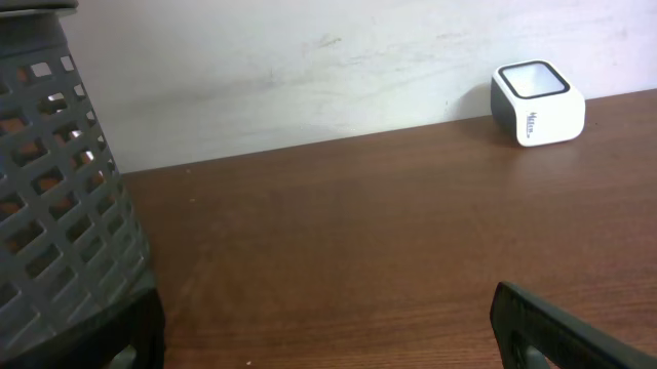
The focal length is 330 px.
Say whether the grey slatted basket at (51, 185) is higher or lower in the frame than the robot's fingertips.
Higher

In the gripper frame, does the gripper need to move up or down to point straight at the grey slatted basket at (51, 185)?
Down

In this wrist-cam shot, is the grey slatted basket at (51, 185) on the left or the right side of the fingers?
Left

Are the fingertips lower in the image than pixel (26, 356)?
No

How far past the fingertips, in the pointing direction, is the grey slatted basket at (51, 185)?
0.159 m

